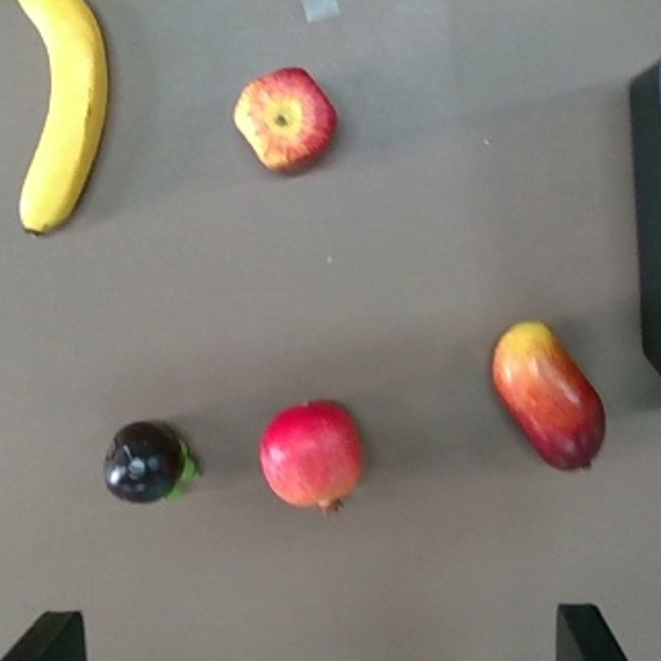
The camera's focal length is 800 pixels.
**Question:** Please say distance from gripper finger tip until the apple. [centimetres]
**Answer:** Around 42.3 centimetres, I'd say.

